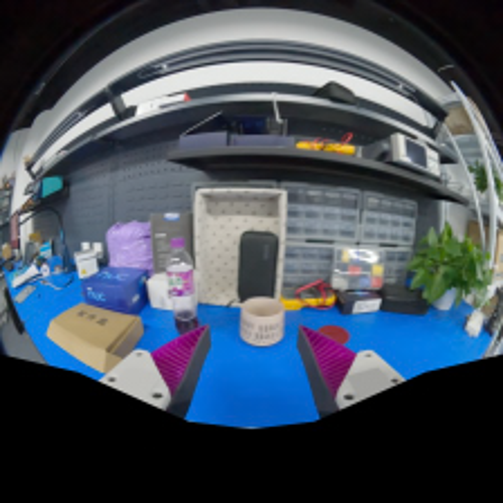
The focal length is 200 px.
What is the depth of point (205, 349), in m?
0.13
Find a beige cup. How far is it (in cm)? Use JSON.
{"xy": [263, 317], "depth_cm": 38.8}
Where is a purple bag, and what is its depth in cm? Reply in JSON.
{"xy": [129, 245], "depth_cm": 59.5}
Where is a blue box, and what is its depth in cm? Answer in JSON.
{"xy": [113, 288], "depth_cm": 43.0}
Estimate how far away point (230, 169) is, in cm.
75.1
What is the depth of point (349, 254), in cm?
58.5
